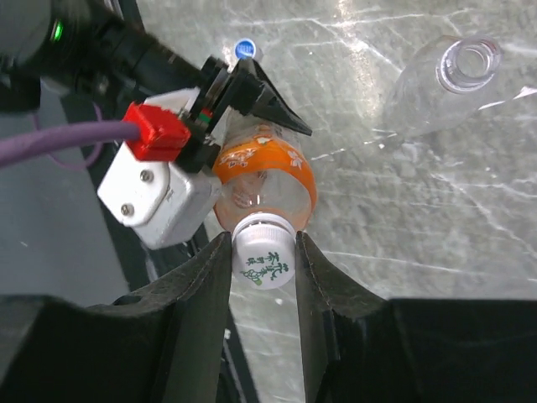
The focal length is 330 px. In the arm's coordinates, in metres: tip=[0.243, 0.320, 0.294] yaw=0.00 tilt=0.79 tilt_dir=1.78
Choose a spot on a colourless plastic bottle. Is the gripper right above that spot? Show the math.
Colourless plastic bottle: pixel (248, 157)
Spot straight below the gripper: (262, 240)
Gap right in the image ~ -0.018 m
Gap up in the image ~ 0.038 m
Image right, in the arm's axes = (cos(yaw), sin(yaw)) = (cos(0.00), sin(0.00)) = (1.000, 0.000)
Image up, in the arm's axes = (-sin(yaw), cos(yaw)) = (0.000, 1.000)
Move = gap right * image right + gap up * image up = -0.018 * (1.000, 0.000) + 0.038 * (0.000, 1.000) = (-0.018, 0.038) m
Target = tip + move = (0.243, 0.320) + (-0.018, 0.038) = (0.225, 0.358) m
Length of the move = sqrt((-0.018)**2 + 0.038**2) = 0.042 m
Lined up (within 0.02 m)? 0.042 >= 0.02, so no
